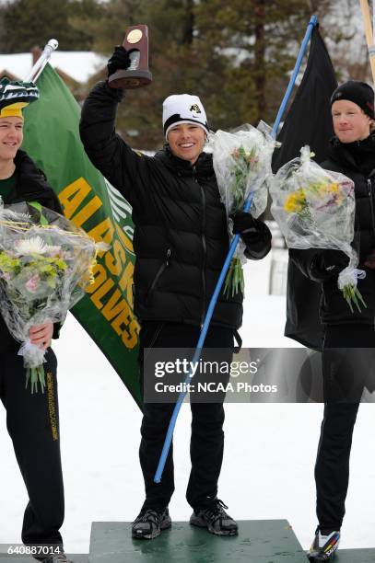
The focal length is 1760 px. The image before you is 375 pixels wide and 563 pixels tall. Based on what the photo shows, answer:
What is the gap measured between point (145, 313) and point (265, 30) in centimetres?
4017

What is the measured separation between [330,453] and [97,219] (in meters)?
2.37

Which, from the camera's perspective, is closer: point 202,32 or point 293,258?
point 293,258

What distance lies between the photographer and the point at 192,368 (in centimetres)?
761

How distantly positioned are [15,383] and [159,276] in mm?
1063

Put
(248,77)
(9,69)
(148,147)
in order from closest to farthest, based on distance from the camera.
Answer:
1. (248,77)
2. (148,147)
3. (9,69)

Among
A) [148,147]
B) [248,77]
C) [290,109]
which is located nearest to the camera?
[290,109]

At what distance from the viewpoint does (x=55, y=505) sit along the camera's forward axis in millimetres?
6844

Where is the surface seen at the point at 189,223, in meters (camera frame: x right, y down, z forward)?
(0.01, -0.25, 7.52)

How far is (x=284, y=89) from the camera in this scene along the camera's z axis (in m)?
50.2

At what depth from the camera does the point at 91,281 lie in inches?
271

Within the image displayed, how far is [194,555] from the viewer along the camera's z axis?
24.6 feet

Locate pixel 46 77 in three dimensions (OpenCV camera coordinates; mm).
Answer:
(-758, -1098, 9453)

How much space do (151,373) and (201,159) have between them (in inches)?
38.2

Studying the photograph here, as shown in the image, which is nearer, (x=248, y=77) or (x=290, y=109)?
(x=290, y=109)

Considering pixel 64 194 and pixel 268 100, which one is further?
pixel 268 100

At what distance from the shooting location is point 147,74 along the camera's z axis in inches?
282

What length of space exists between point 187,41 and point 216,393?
152 ft

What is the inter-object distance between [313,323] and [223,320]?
42.2 inches

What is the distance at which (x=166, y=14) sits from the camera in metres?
53.6

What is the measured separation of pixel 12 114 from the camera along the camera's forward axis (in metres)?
6.75

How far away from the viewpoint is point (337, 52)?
65625 mm

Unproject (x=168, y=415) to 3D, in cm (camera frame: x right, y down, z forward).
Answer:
(-9, 59, 777)
